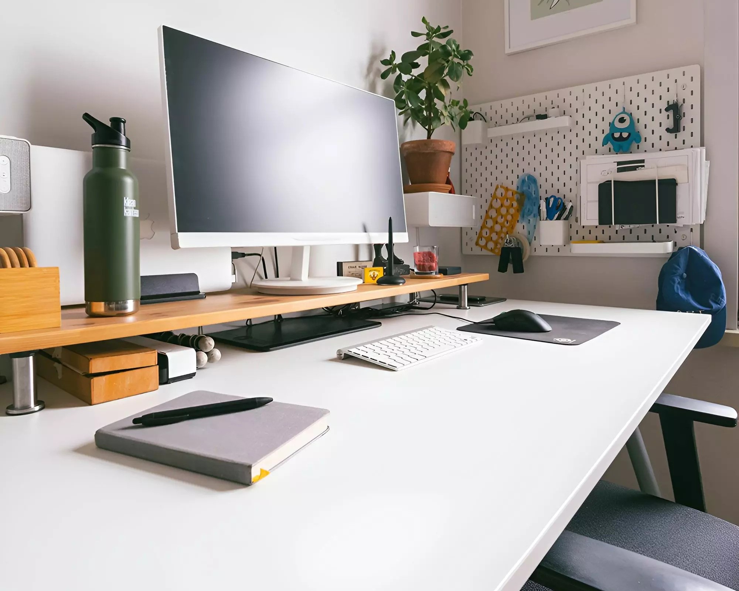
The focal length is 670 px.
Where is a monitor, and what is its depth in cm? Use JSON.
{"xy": [274, 157], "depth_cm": 115.9}
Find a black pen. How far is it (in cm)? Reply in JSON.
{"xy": [201, 411], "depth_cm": 71.9}
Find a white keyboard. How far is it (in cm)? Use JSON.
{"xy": [410, 347], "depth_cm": 105.3}
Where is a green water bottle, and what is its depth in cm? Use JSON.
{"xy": [110, 224], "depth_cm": 86.7}
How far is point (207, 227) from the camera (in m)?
1.03
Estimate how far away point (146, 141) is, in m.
1.17
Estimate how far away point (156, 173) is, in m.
1.09
